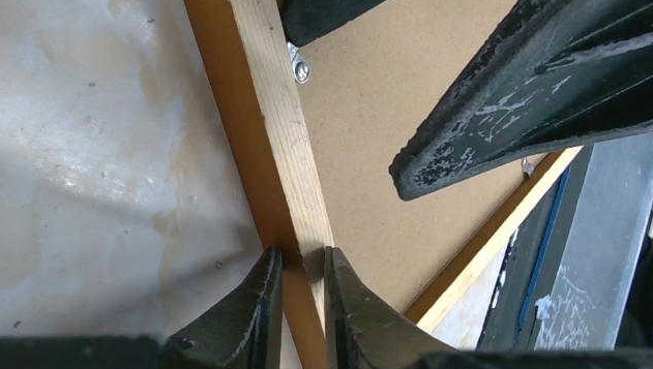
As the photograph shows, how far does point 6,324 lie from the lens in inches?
3.87

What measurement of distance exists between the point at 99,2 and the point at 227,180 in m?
0.06

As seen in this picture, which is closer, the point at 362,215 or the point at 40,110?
the point at 40,110

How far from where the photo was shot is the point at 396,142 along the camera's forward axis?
0.626 ft

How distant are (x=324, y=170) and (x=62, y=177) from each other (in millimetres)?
85

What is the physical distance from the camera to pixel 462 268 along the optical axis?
0.779 feet

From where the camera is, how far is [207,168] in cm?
13.4

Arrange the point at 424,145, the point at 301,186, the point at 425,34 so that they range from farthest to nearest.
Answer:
the point at 425,34, the point at 301,186, the point at 424,145

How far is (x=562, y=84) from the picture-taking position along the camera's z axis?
90 millimetres

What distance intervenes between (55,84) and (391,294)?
0.518 ft

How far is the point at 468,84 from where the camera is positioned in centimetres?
8.4

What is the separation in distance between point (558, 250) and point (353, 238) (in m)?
0.30

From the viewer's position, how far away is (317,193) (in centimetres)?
14.2

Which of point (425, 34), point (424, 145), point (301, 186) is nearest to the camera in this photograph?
point (424, 145)

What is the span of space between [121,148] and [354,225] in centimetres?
9.5

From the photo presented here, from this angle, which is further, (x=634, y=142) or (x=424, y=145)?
(x=634, y=142)

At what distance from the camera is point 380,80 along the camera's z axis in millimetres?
177

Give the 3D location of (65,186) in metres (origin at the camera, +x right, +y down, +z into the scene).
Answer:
(-0.063, 0.000, 0.104)

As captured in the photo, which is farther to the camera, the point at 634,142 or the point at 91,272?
the point at 634,142

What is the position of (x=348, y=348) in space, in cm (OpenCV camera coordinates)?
(0.4, 2.9, 7.9)

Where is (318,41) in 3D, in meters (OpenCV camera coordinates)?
(-0.003, -0.048, 0.152)

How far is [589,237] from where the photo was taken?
1.578ft
